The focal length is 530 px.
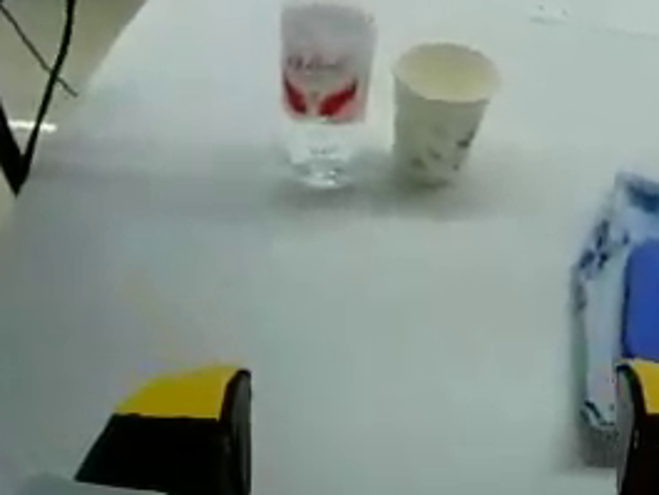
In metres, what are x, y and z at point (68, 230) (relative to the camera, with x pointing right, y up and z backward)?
(-0.181, 0.004, -0.332)

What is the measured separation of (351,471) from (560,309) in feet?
0.523

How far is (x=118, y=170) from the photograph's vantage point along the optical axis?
1.211 feet

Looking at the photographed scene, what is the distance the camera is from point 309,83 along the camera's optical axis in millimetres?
291

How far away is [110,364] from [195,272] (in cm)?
7.9

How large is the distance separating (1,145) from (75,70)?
1497mm

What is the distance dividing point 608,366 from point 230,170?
10.99 inches

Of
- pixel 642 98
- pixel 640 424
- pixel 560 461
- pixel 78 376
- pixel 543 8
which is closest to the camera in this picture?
pixel 640 424

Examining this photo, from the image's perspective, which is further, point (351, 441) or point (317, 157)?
point (317, 157)

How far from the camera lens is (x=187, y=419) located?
0.099m

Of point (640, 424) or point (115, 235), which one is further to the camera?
point (115, 235)

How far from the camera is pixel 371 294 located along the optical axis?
1.020 feet

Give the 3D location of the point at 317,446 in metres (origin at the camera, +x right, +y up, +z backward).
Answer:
(-0.010, -0.101, -0.254)

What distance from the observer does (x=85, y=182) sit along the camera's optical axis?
0.360 meters

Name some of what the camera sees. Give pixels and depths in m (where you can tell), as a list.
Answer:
- white round table [242,294]: 0.310 m
- large blue-and-white packet [650,314]: 0.284 m
- water bottle [324,88]
- paper cup [441,110]: 0.305 m

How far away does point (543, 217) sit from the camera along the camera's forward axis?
350 mm

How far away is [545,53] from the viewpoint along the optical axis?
0.496 m

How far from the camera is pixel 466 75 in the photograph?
31.8cm
